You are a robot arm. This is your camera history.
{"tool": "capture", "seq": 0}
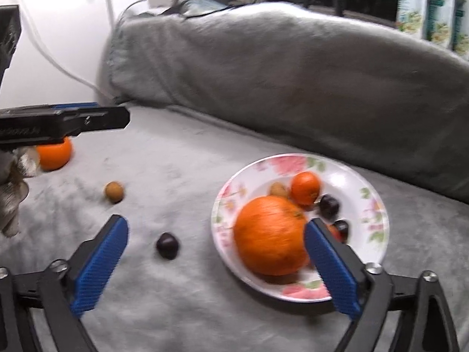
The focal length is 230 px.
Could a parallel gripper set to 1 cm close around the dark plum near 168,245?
No
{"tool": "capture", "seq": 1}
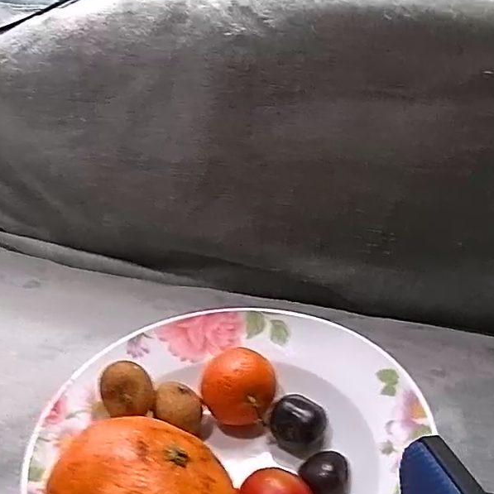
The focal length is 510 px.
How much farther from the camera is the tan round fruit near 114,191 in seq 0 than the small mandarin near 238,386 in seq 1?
4.0 cm
